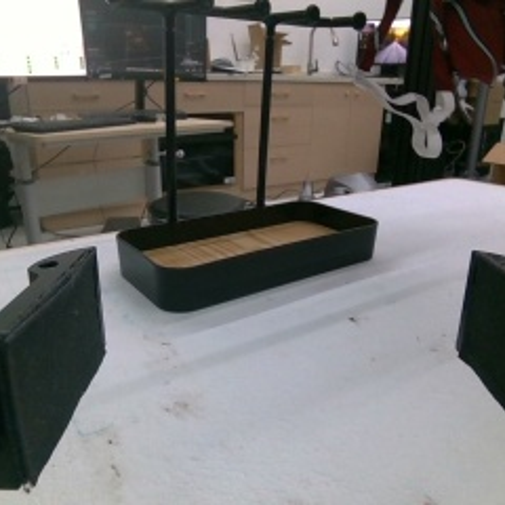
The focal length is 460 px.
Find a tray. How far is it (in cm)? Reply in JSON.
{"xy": [289, 249], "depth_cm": 32.2}
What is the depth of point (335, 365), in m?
0.237
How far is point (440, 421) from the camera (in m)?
0.196
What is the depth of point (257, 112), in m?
2.966
